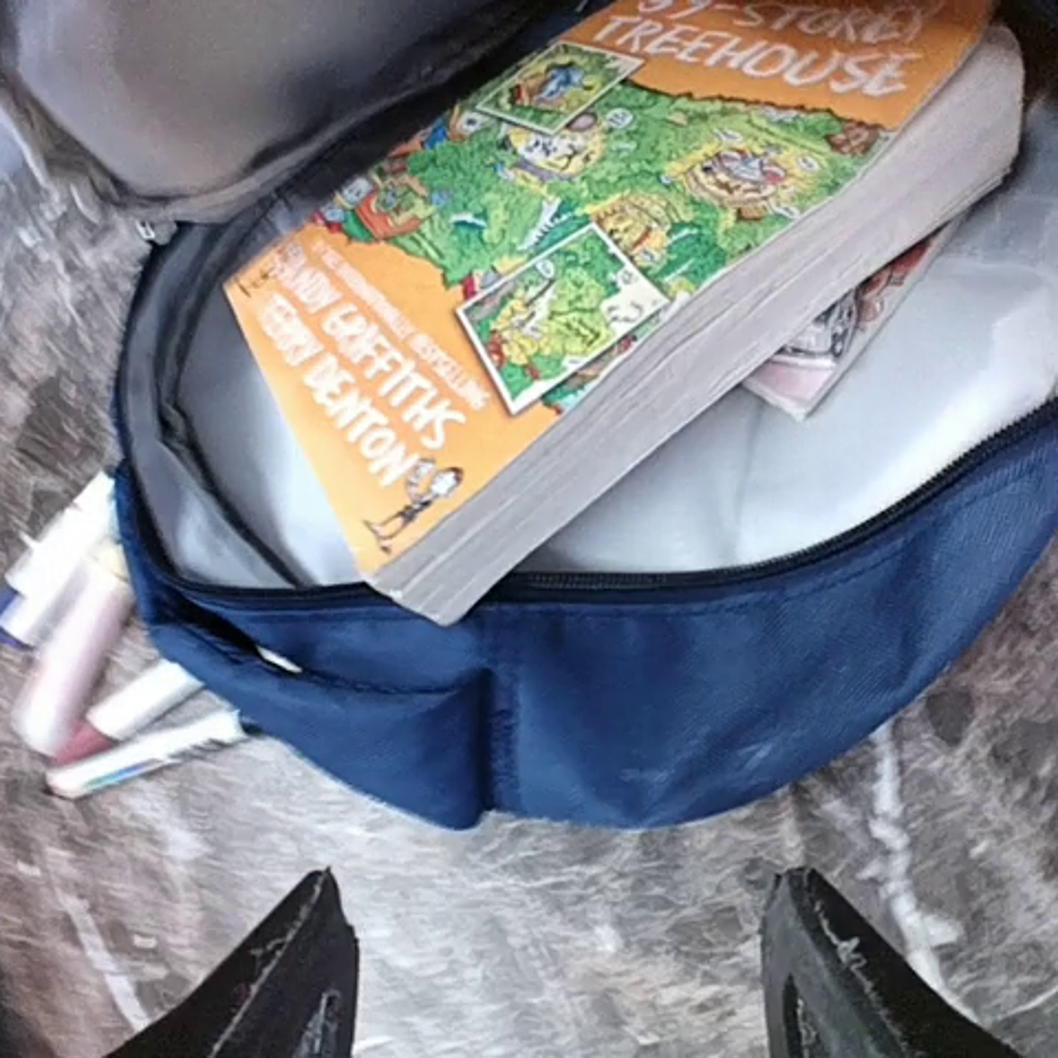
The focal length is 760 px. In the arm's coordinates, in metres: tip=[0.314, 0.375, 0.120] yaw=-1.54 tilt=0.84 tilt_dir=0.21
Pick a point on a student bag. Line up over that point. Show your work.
Student bag: pixel (732, 684)
Going straight down, the gripper lands at: (641, 862)
Offset right in the image ≈ 0.025 m
Offset up in the image ≈ 0.041 m
Image right, in the arm's axes = (cos(yaw), sin(yaw)) = (cos(-1.54), sin(-1.54)) = (0.031, -1.000)
Image up, in the arm's axes = (-sin(yaw), cos(yaw)) = (1.000, 0.031)
Move = offset right × image right + offset up × image up = 0.025 × (0.031, -1.000) + 0.041 × (1.000, 0.031) = (0.042, -0.024) m
Goal = tip + move = (0.314, 0.375) + (0.042, -0.024) = (0.356, 0.351) m
Length of the move = √(0.042² + (-0.024)²) = 0.048 m
Already lined up (within 0.02 m)? 0.048 ≥ 0.02, so no
